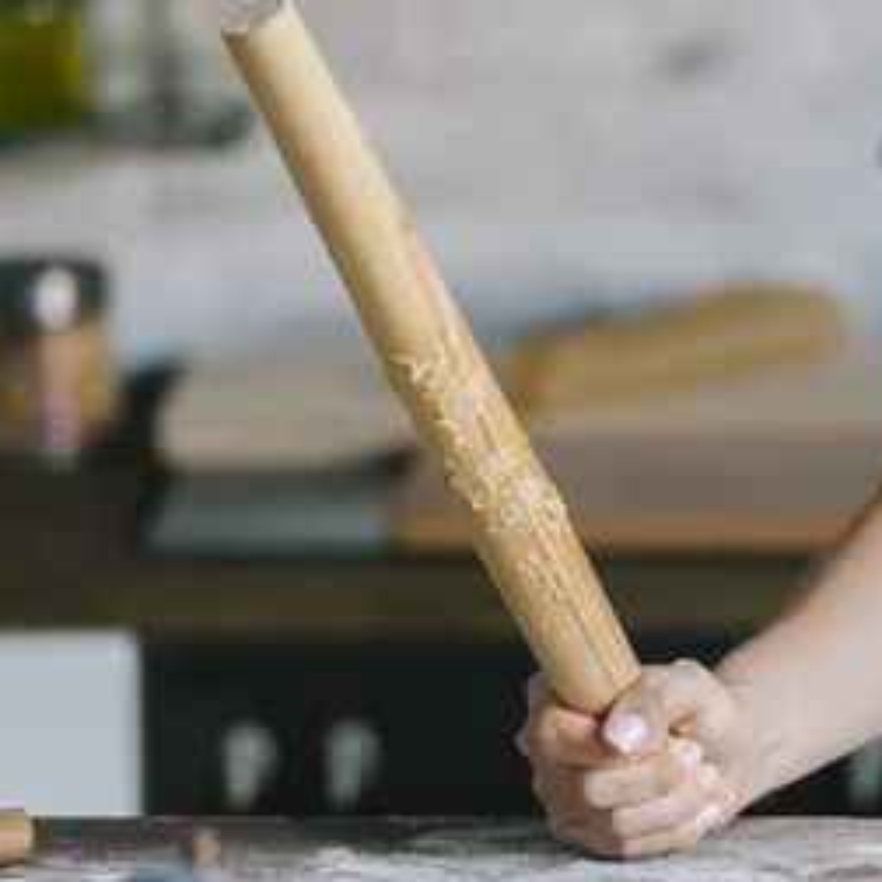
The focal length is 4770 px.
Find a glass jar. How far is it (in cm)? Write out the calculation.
Location: (29, 362)
Opposite edges: (26, 260), (33, 467)
Size in the image = sqrt((33 - 26)^2 + (467 - 260)^2) = 207 px
Physical size: about 14.5 cm
Distance = focal length * physical size / size in the image = 4770 * 14.5 / 207 = 334.1 cm
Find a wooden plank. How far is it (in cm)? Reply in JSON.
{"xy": [708, 467], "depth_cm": 322.5}
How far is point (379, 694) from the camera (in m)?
3.087
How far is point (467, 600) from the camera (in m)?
3.062
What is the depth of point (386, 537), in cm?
307.3
